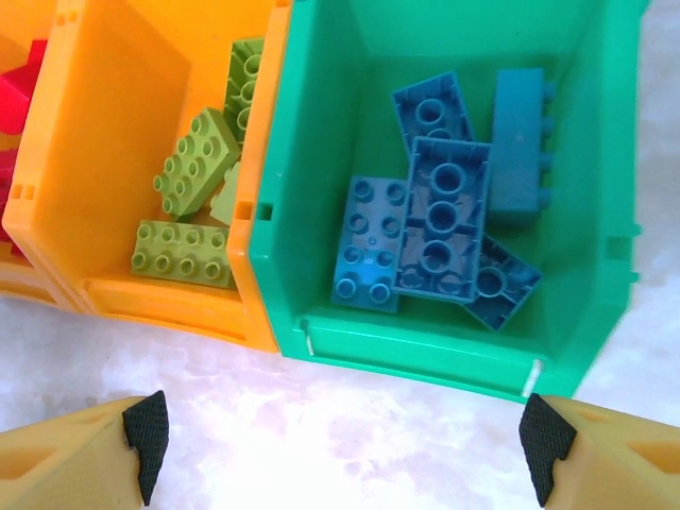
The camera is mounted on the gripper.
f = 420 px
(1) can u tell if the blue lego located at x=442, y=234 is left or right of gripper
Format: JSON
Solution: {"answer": "right"}
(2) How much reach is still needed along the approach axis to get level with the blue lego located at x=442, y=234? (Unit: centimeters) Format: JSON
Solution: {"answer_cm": 8.3}
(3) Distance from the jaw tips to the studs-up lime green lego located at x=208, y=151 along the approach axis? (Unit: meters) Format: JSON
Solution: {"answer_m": 0.155}
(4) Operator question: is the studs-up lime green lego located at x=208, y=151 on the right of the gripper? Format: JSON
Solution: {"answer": false}
